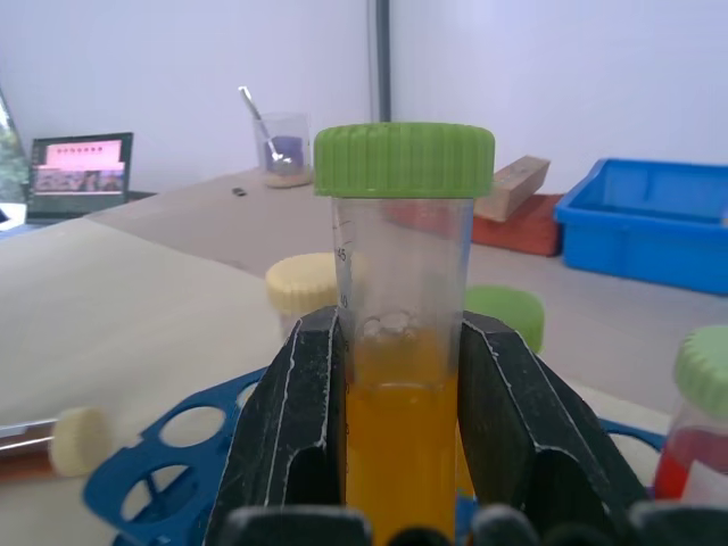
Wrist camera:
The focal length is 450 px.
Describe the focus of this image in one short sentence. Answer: The image is slightly soft, with the background somewhat blurry.
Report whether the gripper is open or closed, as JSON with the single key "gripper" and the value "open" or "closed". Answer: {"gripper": "closed"}
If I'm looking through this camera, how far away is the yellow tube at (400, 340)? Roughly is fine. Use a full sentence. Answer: The z-distance from the camera to the yellow tube at (400, 340) is 3 inches.
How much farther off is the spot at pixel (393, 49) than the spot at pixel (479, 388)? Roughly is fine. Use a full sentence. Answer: The spot at pixel (393, 49) is farther from the camera than the spot at pixel (479, 388) by 34 inches.
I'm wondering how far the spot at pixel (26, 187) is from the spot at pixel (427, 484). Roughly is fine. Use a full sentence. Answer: Measured in 3D, the distance from the spot at pixel (427, 484) to the spot at pixel (26, 187) is 51 inches.
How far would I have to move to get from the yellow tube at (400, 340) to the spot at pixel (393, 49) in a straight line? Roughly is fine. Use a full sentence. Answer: The estimated distance from the spot at pixel (393, 49) to the yellow tube at (400, 340) is 39 inches.
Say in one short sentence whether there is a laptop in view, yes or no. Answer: Yes, there is a laptop in view.
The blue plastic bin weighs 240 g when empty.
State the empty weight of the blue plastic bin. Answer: 240 g
